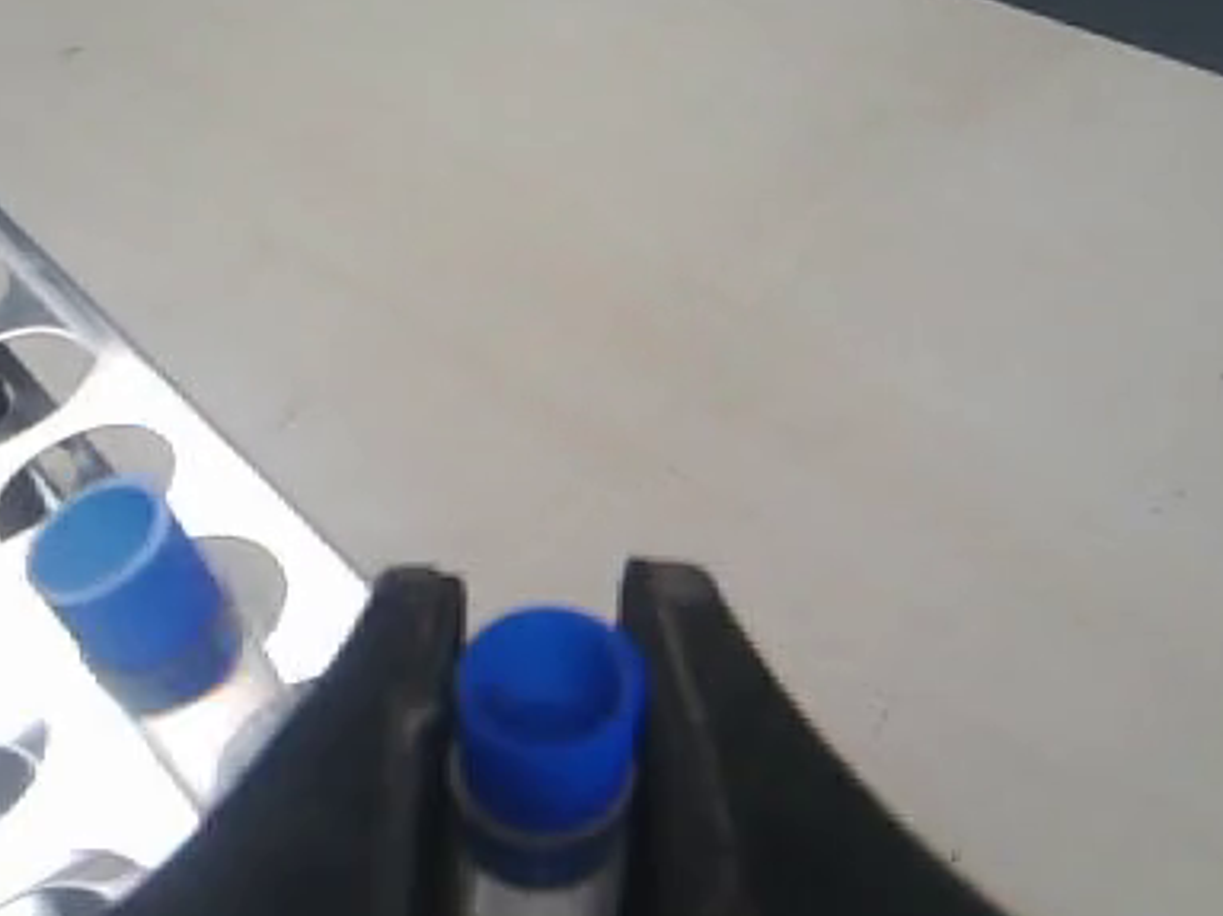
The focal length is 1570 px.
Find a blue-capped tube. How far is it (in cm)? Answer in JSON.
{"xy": [550, 684], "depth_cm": 10.1}
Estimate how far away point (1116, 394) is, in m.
0.299
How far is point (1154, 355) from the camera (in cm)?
30.7
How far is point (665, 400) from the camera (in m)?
0.310
